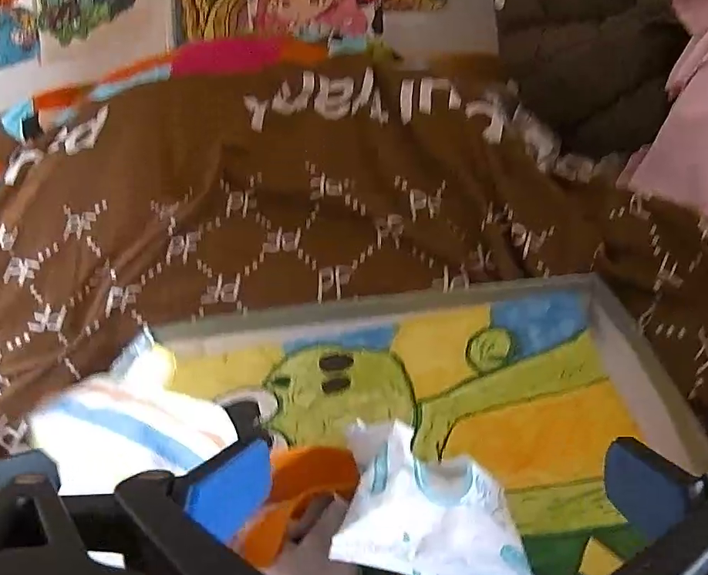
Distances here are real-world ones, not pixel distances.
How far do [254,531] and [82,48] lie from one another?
110.8 cm

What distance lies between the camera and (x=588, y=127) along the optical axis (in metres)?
0.636

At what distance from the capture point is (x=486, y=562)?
0.185 metres

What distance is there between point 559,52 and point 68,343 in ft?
2.081

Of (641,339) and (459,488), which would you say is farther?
(641,339)

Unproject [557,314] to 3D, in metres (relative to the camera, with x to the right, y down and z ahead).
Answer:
(0.145, 0.019, 0.391)

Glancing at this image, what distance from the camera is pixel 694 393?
0.272m

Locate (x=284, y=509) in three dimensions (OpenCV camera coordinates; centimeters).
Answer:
(-3.2, 9.6, 23.5)

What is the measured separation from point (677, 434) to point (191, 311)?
0.386 m

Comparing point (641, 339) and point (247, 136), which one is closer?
point (641, 339)

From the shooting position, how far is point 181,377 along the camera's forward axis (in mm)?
421

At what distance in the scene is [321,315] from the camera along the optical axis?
0.431 m

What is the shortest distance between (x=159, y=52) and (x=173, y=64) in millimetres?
389

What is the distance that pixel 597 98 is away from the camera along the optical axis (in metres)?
0.608

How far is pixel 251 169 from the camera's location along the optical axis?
55.9cm

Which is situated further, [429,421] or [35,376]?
[35,376]

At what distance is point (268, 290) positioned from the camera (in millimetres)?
482
